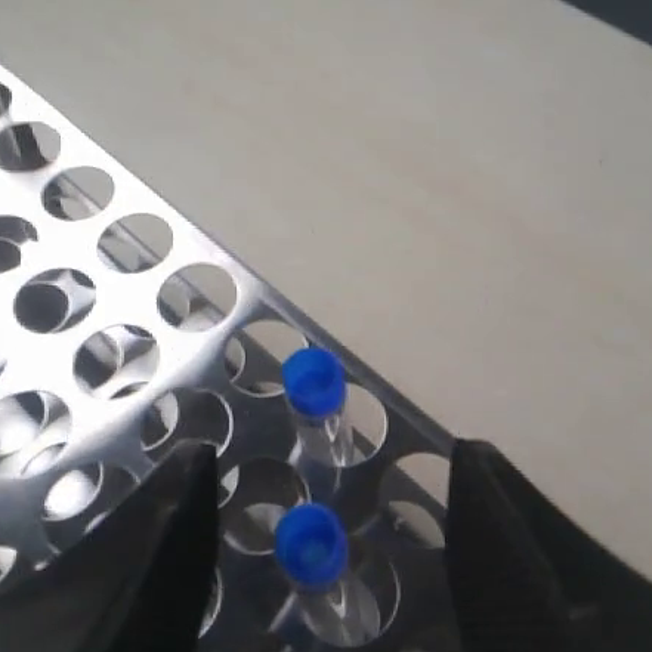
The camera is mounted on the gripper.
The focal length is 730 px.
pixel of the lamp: Lamp not found.
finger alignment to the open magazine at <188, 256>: No open magazine in this image.
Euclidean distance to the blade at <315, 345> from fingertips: Not visible.
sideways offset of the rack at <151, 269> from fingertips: 2 in to the left.
